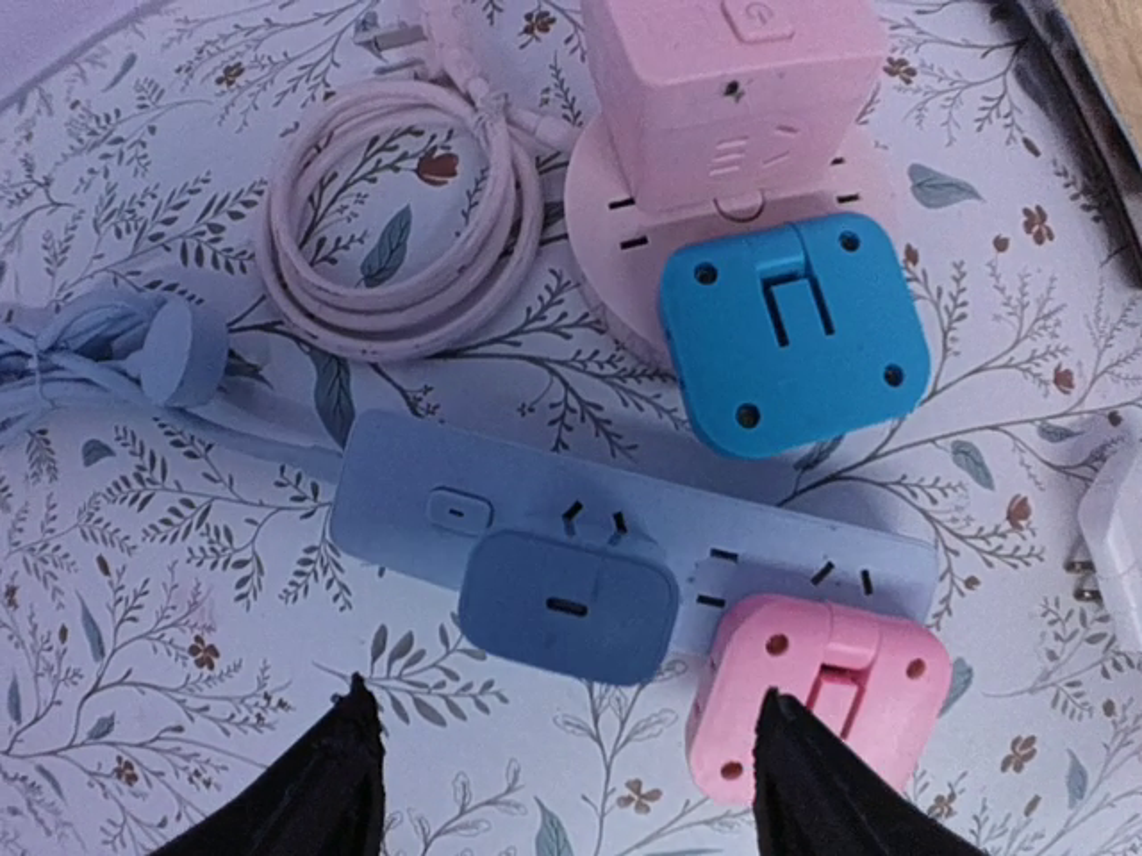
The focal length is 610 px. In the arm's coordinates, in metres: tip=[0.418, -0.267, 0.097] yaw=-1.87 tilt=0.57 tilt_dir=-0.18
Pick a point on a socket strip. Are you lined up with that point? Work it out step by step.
Socket strip: at (425, 489)
Where the gripper would land: (575, 693)
Error right in the image ≈ -0.044 m
Error up in the image ≈ 0.041 m
Image right, in the arm's axes = (cos(yaw), sin(yaw)) = (cos(-1.87), sin(-1.87)) = (-0.295, -0.956)
Image up, in the arm's axes = (-sin(yaw), cos(yaw)) = (0.956, -0.295)
Move = error right × image right + error up × image up = -0.044 × (-0.295, -0.956) + 0.041 × (0.956, -0.295) = (0.052, 0.030) m
Goal = tip + move = (0.418, -0.267) + (0.052, 0.030) = (0.470, -0.237) m
Length of the move = √(0.052² + 0.030²) = 0.060 m
Lined up (within 0.02 m)? 0.060 ≥ 0.02, so no
